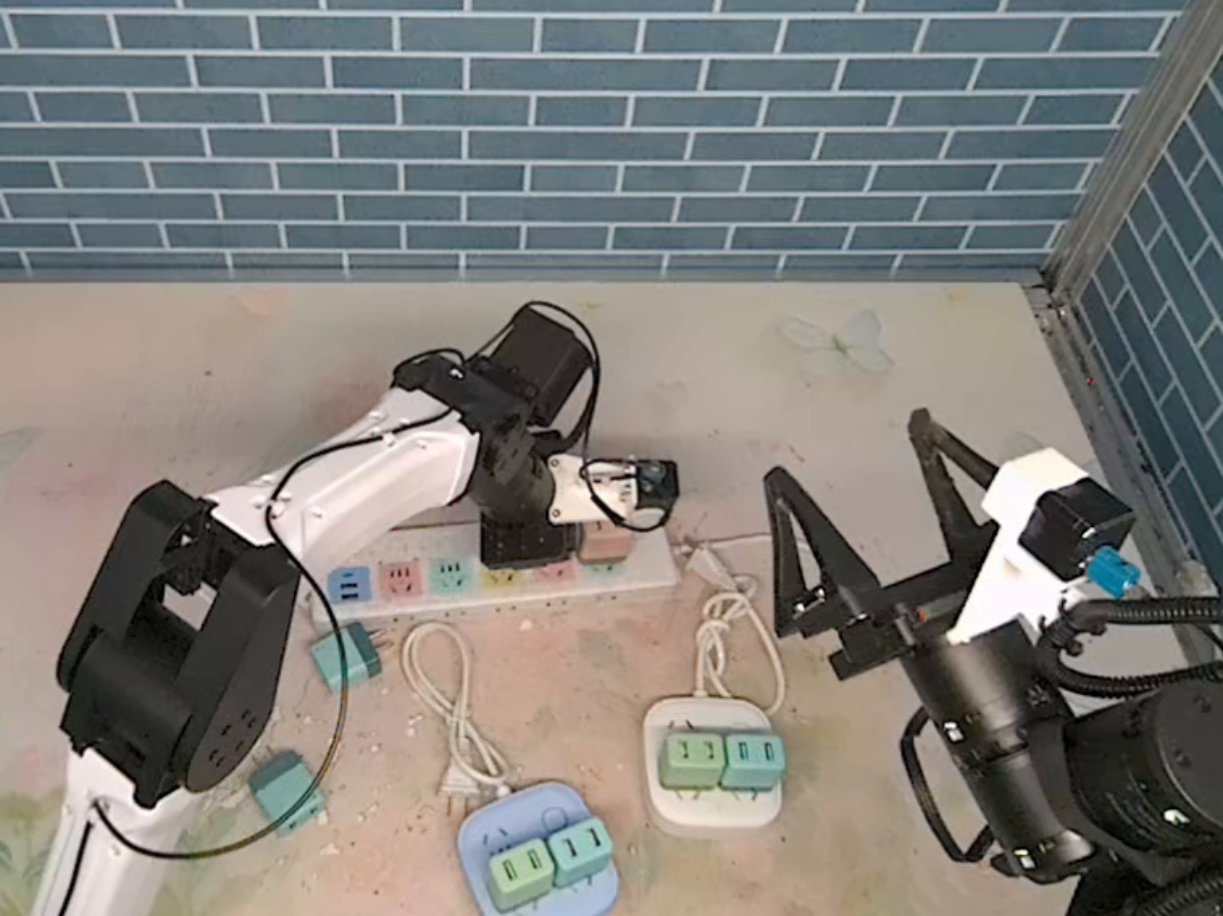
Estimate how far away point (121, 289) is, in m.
1.242
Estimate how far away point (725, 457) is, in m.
1.097
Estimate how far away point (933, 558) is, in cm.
102.5
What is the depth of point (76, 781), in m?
0.595
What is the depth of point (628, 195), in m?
1.190
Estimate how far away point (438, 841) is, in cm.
87.2
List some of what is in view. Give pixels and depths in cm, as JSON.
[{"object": "blue square power socket", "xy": [580, 910], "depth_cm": 81.3}, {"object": "blue socket white cable", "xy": [439, 657], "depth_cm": 96.5}, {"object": "white square power socket", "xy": [760, 808], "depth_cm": 85.7}]
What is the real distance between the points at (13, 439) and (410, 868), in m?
0.542
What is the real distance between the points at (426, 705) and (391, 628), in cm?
7.0
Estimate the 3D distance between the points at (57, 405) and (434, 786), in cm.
51.8
